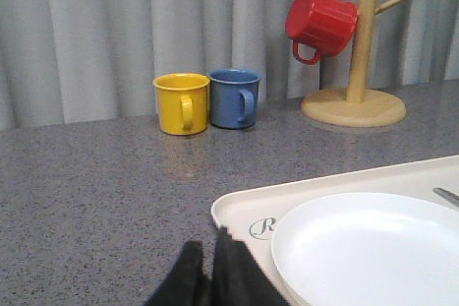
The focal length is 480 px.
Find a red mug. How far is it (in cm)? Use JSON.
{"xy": [321, 20], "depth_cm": 61.8}
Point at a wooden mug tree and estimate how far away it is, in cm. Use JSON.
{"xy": [357, 105], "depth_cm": 71.0}
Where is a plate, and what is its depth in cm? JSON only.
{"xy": [403, 275], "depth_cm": 36.9}
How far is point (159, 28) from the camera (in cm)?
67.7
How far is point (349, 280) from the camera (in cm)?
36.3
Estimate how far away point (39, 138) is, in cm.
64.4
